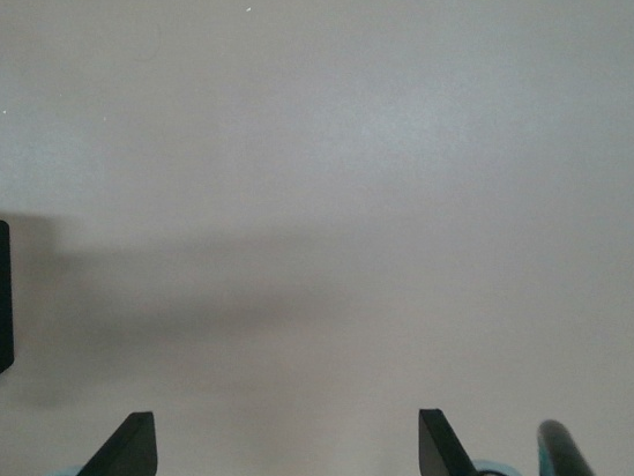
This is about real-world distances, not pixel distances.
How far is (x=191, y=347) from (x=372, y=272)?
0.946ft

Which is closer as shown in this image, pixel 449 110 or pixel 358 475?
pixel 449 110

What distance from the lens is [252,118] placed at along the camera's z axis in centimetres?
60.5

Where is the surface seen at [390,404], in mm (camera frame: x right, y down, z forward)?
(110, 249, 655)

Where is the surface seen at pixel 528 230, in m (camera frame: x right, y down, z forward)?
(0.290, -0.010, 0.611)

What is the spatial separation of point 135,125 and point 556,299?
2.071 feet

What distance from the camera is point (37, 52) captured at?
23.79 inches

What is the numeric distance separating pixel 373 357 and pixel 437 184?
0.26 meters

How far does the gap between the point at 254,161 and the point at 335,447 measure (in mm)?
443

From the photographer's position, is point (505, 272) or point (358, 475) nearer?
point (505, 272)

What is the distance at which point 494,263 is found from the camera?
24.38 inches

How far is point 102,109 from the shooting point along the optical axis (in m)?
0.61

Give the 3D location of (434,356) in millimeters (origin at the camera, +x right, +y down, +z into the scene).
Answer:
(171, 172, 641)

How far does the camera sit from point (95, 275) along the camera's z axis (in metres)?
0.65

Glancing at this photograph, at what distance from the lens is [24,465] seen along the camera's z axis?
693mm

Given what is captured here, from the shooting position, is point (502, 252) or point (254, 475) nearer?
point (502, 252)

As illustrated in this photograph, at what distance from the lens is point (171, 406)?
669mm

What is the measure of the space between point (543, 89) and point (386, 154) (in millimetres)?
218

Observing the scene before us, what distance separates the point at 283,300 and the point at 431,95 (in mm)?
344

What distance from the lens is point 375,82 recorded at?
23.32 inches

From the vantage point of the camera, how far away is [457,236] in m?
0.62
